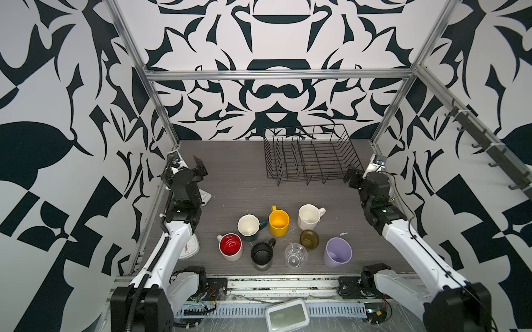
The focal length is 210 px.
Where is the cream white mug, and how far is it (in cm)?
(309, 215), 88.8 cm
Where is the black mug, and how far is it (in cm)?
(262, 253), 82.7 cm
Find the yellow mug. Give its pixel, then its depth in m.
(278, 221), 0.902 m
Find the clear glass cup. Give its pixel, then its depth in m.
(296, 254), 0.830 m
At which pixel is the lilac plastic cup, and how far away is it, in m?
(336, 254), 0.829 m
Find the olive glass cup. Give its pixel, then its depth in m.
(309, 239), 0.859 m
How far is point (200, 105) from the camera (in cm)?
110.0
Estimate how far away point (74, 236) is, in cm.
61.2
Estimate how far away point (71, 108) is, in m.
0.608
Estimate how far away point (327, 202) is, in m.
0.991
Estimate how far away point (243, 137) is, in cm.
127.0
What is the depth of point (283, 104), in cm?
110.0
